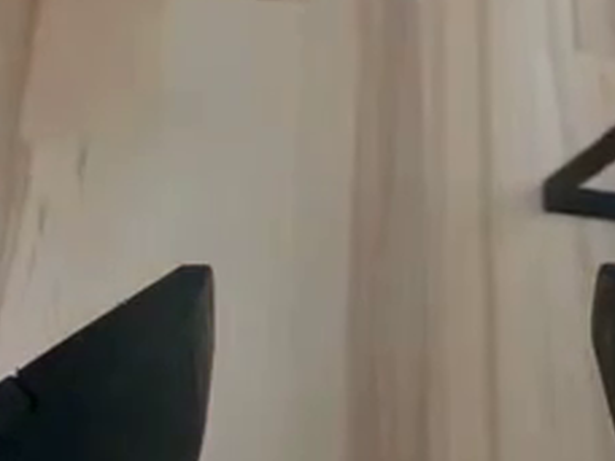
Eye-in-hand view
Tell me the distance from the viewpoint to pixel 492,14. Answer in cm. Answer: Estimated at 34.3 cm.
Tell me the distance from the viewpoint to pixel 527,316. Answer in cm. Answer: Estimated at 31.2 cm.
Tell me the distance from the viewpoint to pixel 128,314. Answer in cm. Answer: Estimated at 9.0 cm.
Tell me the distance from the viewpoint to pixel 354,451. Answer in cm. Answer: Estimated at 28.7 cm.
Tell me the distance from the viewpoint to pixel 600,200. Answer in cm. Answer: Estimated at 32.9 cm.
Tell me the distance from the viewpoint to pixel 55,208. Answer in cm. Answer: Estimated at 28.7 cm.
